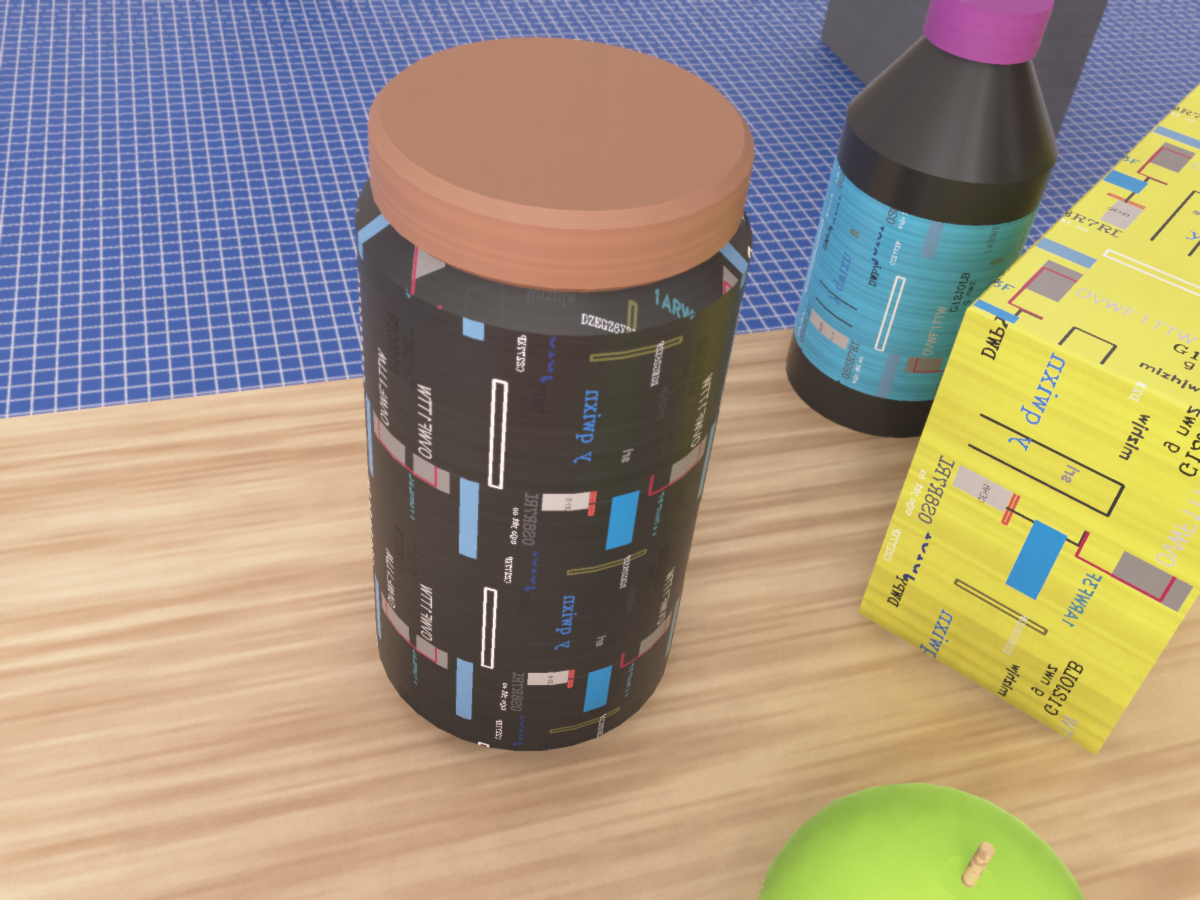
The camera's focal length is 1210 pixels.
Input: The spot at pixel x=870, y=645 or the jar at pixel x=542, y=373: which one is nearer the camera?
Output: the jar at pixel x=542, y=373
Input: For this image, determine the depth of the bottle at pixel x=922, y=213.
Output: 32.3 centimetres
Input: Which is the more distant of the spot at pixel x=433, y=95 and the spot at pixel x=882, y=112?
Output: the spot at pixel x=882, y=112
